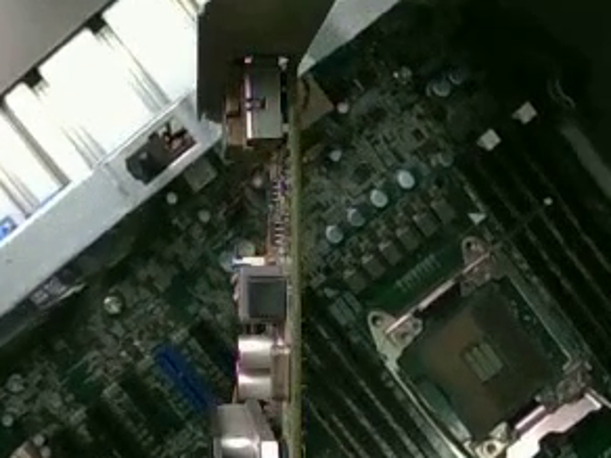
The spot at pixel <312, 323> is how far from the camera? 38.9 centimetres
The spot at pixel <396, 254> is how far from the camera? 39.0 centimetres
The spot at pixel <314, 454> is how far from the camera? 38.8 centimetres
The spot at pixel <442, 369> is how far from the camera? 39.7 centimetres
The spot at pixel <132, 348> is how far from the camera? 37.8 centimetres
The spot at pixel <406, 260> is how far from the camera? 39.6 centimetres
